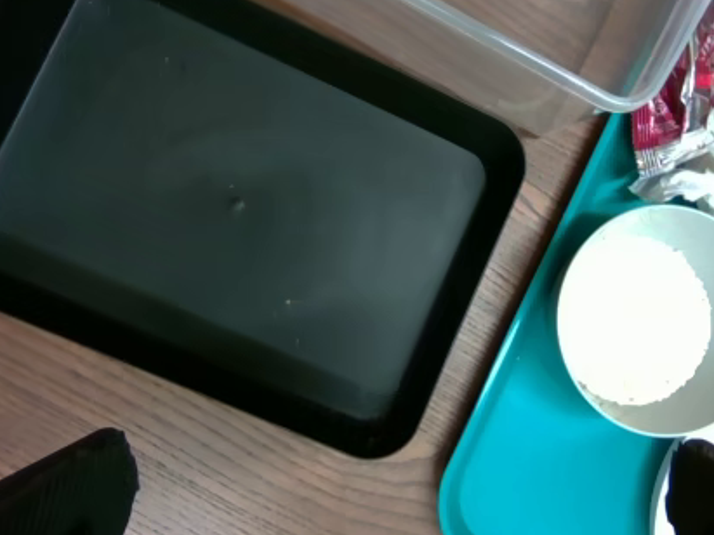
distance from camera to point [124, 414] (inches) = 12
distance from point [487, 515] to point [567, 317] (inches) = 5
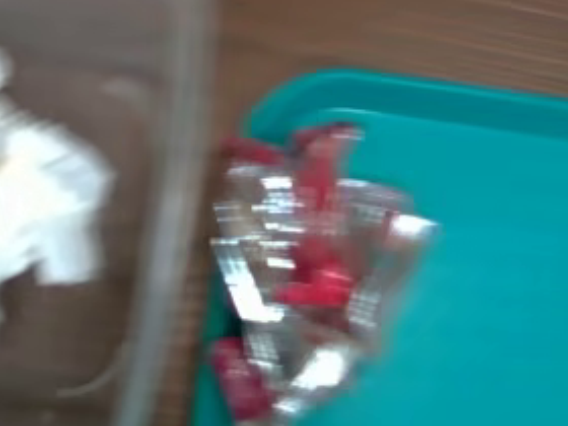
distance from camera to point [1, 134] (inches) = 10
distance from point [228, 242] to point [1, 134] (inches) = 4
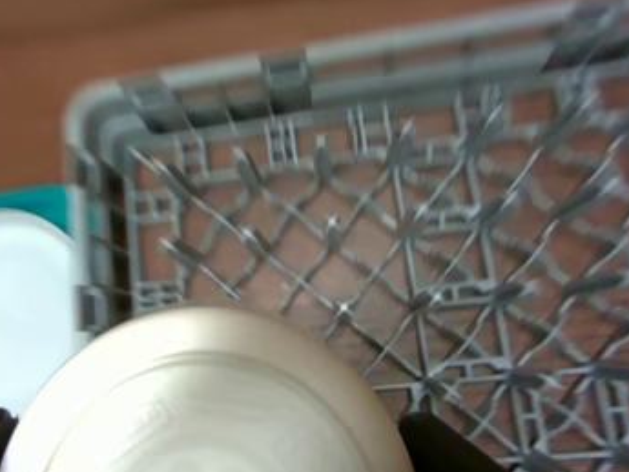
distance from camera to point [453, 341] (inches) = 17
distance from point [361, 188] to point [225, 190] (inches) = 4
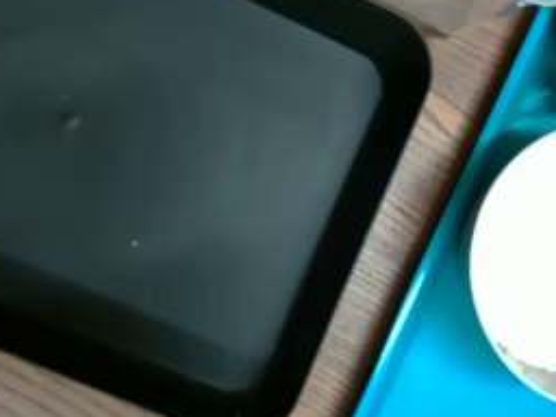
distance from camera to point [355, 142] (inches) = 13
distance from point [539, 64] to point [526, 350] (inches) = 5
